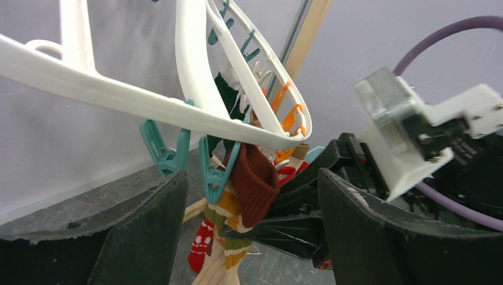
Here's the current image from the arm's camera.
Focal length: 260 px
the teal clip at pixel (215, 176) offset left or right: Left 0.03 metres
